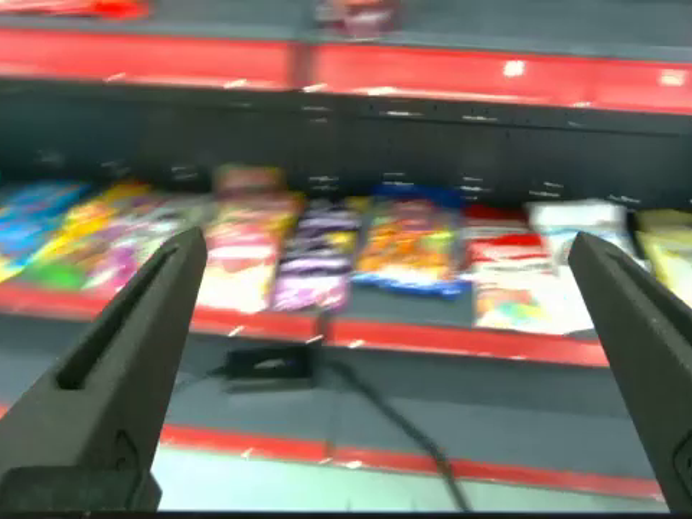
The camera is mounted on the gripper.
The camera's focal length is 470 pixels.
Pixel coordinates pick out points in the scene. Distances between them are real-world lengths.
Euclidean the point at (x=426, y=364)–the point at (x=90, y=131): 82.7cm
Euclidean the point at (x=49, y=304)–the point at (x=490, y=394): 87.0cm
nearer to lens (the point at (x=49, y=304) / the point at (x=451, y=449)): The point at (x=49, y=304)
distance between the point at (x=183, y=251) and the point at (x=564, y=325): 67.8cm
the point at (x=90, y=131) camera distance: 86.8cm
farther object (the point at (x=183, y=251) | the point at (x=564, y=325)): The point at (x=564, y=325)
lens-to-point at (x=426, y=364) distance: 107.8cm
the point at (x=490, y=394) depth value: 103.2cm
